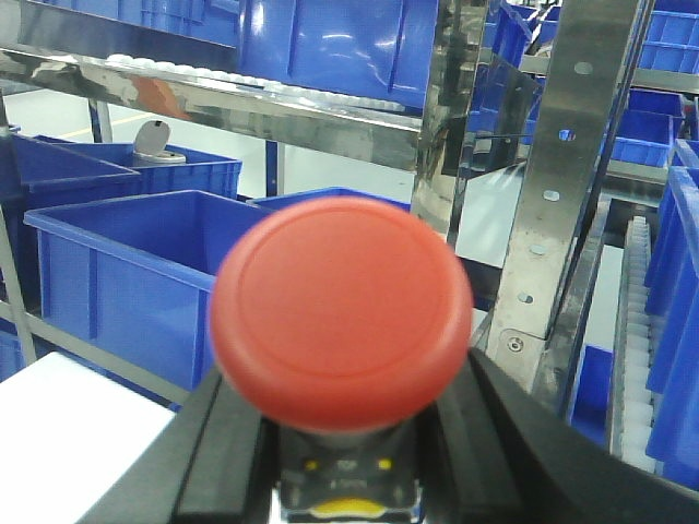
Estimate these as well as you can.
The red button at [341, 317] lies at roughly 7.5 centimeters from the camera.
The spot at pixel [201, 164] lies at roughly 132.0 centimeters from the camera.
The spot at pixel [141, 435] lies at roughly 55.7 centimeters from the camera.
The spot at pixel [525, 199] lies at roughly 43.6 centimeters from the camera.
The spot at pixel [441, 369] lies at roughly 7.3 centimeters from the camera.
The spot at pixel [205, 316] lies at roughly 65.9 centimeters from the camera.
